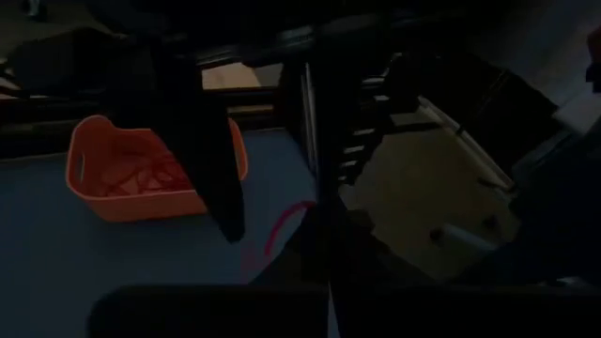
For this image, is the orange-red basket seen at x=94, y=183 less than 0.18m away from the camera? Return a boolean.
false
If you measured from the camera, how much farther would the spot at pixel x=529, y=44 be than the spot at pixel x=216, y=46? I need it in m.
By about 1.45m.
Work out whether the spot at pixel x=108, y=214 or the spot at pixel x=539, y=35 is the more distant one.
I think the spot at pixel x=539, y=35.
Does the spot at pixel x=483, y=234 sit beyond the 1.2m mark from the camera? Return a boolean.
true
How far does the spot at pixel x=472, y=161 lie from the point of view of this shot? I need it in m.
Roughly 2.03m from the viewpoint.
